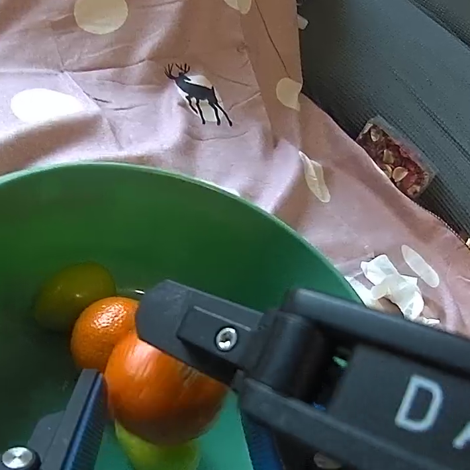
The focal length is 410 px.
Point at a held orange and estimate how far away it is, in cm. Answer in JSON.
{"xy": [162, 392], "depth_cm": 11.7}
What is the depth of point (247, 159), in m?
0.424
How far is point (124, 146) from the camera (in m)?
0.338
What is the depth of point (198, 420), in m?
0.120
